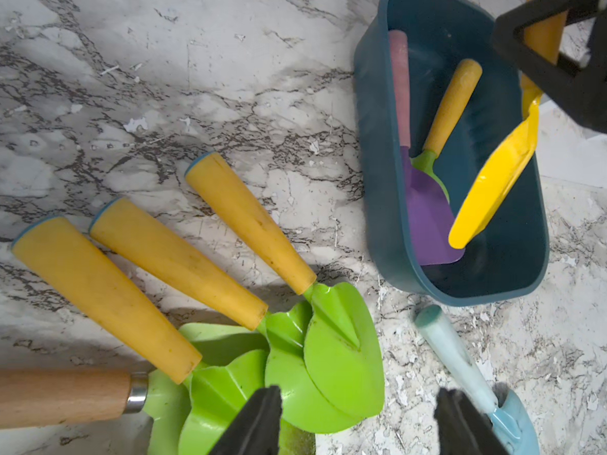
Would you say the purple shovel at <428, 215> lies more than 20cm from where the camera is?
Yes

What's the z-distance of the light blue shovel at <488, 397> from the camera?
28.5cm

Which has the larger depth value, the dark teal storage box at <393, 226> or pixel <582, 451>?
Pixel <582, 451>

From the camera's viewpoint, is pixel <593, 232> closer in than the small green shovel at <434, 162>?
No

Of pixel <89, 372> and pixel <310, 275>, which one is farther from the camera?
Pixel <310, 275>

